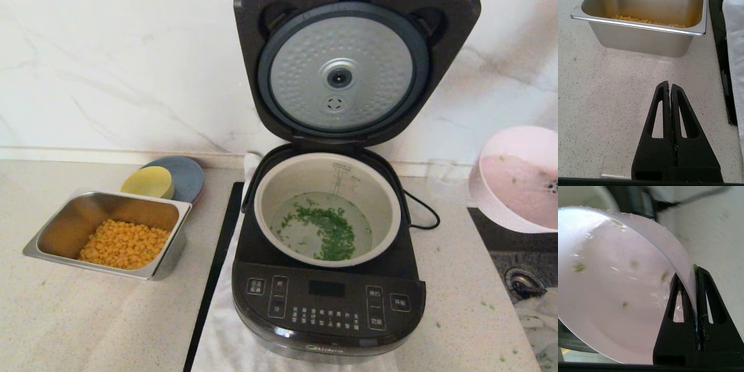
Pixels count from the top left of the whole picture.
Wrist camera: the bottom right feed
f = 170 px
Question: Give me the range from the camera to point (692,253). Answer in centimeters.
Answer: Approximately 40.2 centimeters.

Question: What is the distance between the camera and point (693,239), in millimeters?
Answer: Approximately 394 millimeters.

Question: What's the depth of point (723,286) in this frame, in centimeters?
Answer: Approximately 38.4 centimeters.

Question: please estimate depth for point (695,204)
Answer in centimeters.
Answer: Approximately 37.6 centimeters.

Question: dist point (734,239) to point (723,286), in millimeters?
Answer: Approximately 115 millimeters.

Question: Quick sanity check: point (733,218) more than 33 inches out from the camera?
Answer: No.

